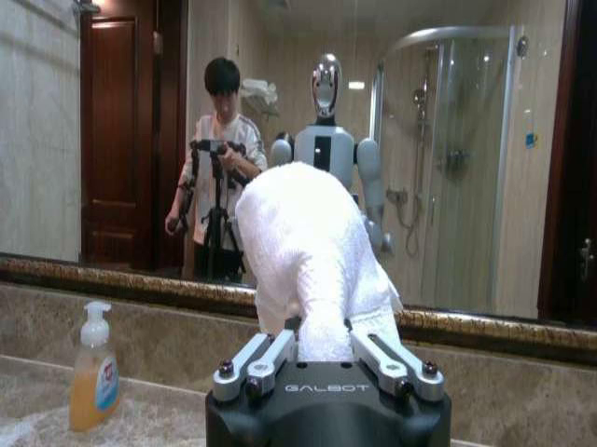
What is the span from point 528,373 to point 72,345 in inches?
34.89

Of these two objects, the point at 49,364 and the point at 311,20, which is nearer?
the point at 49,364

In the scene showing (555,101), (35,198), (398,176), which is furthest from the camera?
(398,176)

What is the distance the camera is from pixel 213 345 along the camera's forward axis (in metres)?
0.599

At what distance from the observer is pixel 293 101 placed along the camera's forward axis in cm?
294.6

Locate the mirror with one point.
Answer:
(466, 168)

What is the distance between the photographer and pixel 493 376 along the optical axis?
0.515 meters

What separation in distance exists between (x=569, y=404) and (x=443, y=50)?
2.099 metres

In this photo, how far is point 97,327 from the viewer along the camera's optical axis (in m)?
0.522

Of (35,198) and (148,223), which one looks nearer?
(35,198)

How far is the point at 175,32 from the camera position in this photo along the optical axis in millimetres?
1988

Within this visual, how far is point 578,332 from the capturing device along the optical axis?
48.8 centimetres

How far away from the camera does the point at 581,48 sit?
1432mm

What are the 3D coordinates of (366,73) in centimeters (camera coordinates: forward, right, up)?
(281.9, 59.8, 107.0)

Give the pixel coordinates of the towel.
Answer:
(312, 252)

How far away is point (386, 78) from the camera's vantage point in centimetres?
277.1

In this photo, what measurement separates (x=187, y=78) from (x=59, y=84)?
98.6 centimetres

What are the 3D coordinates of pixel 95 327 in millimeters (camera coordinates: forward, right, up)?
(521, -357, -132)

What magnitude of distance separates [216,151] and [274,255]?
59.98 inches
